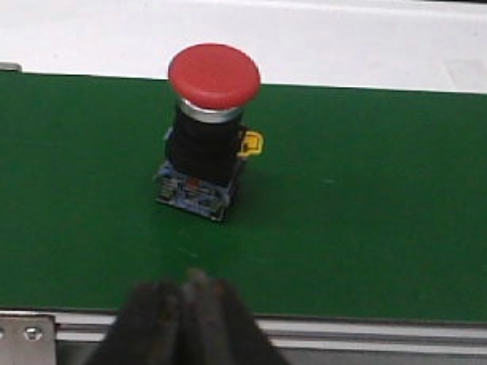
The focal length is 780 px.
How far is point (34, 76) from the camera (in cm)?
41.7
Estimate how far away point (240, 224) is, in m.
0.35
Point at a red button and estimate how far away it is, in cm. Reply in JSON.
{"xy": [214, 76], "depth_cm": 30.7}
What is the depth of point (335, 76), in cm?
54.7
